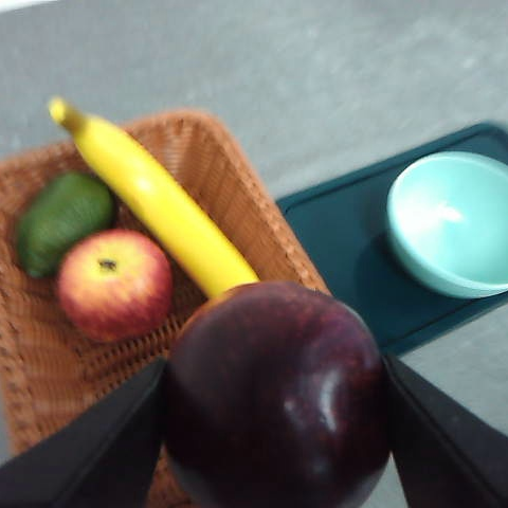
Operator: Are the jaws nearer the plum seen at column 277, row 396 or the green avocado seen at column 64, row 216?
Robot: the plum
Operator: How far must you still advance to be level with the yellow banana seen at column 153, row 198?
Robot: approx. 22.4 cm
Operator: Would a move to the left bring the gripper in line with the yellow banana seen at column 153, row 198?
Robot: yes
Operator: By how much should the gripper move forward to bring its tips level with the red-orange fruit seen at column 113, row 284?
Robot: approx. 15.9 cm
Operator: does the gripper need to shift right to line up with the red-orange fruit seen at column 113, row 284
Robot: no
